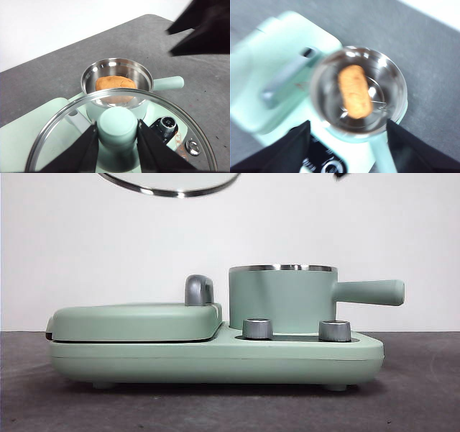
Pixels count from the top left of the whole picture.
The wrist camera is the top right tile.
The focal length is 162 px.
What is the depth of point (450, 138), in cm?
36.9
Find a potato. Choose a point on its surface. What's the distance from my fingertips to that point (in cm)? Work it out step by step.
Where the fingertips would meet: pixel (349, 125), depth ≈ 12.3 cm
Potato: pixel (355, 92), depth ≈ 25.2 cm
Ahead = object depth − fingertip depth = 25.2 − 12.3 = 12.9 cm
Right of the fingertips ≈ 1.1 cm
Down from the fingertips ≈ -2.0 cm
Total distance = √(ahead² + right² + down²) = √(12.9² + 1.1² + (-2.0)²) = 13.1 cm
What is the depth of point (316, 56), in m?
0.305
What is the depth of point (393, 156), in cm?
10.6
